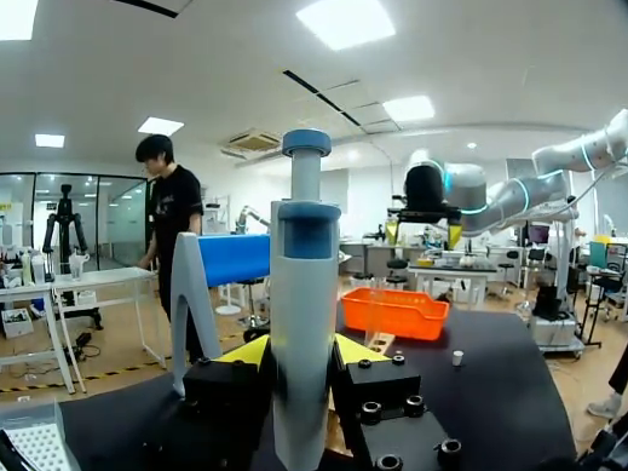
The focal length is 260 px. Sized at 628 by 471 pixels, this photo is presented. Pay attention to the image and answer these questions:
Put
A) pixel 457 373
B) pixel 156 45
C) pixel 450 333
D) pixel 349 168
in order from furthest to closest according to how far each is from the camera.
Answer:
pixel 349 168
pixel 156 45
pixel 450 333
pixel 457 373

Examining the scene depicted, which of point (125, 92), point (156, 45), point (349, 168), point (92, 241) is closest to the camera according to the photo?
point (156, 45)

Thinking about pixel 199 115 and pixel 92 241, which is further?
pixel 92 241

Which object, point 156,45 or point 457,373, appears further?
point 156,45

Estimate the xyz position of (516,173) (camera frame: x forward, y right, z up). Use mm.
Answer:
(3952, 4166, 1282)

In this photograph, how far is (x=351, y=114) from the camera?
3245 mm

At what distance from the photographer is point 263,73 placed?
7.270 feet

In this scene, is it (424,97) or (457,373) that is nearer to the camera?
(457,373)

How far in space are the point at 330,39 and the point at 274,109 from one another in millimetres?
1597

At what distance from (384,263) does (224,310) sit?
2641mm

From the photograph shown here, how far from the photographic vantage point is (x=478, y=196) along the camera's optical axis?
511mm

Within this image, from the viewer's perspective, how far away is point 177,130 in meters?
3.364

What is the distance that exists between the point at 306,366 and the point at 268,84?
2.944 m

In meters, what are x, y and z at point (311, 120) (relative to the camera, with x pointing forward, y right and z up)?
(3.491, -0.019, 1.680)

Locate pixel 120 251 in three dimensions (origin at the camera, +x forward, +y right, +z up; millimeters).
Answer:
(4441, -4210, -322)

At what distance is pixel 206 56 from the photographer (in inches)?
70.24

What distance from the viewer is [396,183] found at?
5.335 m

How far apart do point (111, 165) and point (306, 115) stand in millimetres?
4396

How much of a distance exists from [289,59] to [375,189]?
13.036 ft

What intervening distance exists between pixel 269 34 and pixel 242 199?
4433mm

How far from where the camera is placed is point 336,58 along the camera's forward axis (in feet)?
6.582

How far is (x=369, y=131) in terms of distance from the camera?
3.844 m

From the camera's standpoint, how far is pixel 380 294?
2.034ft
